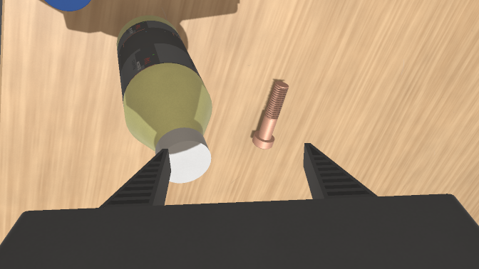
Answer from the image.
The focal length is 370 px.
1. how far is the hand from the bottle at the finger tips
Answer in a sentence.
The bottle lies roughly 8.6 cm from the fingertips.
2. Along the gripper's pointing direction, would the bolt lie beyond a 9.5 cm advance? Reply YES or NO.
YES
3. is the bolt on the gripper's right side
Reply YES or NO.
YES
